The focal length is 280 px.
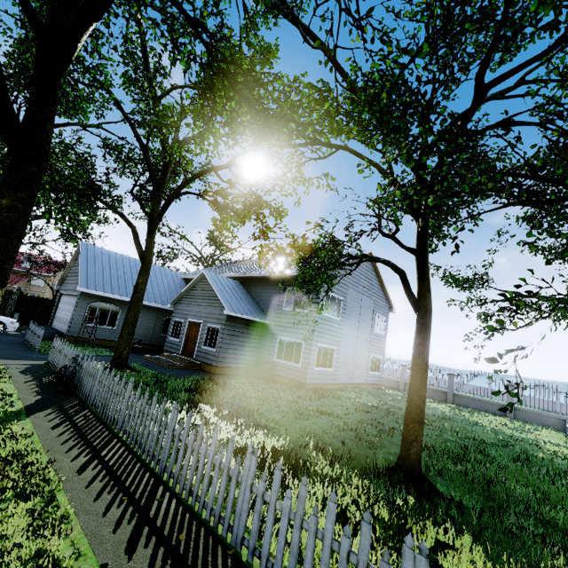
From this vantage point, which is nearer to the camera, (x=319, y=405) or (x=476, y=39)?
(x=476, y=39)

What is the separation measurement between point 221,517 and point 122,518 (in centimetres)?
123

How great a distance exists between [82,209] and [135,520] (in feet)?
33.0

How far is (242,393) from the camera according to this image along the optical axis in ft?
36.6

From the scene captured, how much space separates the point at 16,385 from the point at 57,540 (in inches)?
284

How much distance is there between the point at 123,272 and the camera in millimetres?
20594

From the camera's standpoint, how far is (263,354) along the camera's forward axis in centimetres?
1727

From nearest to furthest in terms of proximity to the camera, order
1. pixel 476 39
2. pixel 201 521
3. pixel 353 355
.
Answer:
pixel 201 521 → pixel 476 39 → pixel 353 355

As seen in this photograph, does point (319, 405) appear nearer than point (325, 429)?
No

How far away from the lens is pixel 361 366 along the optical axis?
1948cm

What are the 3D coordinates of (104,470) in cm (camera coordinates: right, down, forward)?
(-290, 301, 458)

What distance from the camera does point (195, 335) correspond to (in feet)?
56.6

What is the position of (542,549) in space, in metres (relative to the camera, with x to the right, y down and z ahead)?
(4.04, 4.15, 4.43)

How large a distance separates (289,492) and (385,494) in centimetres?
303

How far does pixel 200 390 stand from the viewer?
31.8 feet

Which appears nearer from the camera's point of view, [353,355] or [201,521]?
[201,521]

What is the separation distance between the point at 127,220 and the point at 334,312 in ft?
38.6

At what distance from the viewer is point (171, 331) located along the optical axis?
19.2m

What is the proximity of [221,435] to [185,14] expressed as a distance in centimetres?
866

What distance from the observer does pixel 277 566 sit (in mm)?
3055

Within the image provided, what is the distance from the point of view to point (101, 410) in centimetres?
693

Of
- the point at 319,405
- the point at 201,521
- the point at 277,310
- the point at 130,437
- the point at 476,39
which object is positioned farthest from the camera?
the point at 277,310

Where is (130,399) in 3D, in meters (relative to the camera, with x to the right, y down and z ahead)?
(-3.34, 2.52, 6.17)
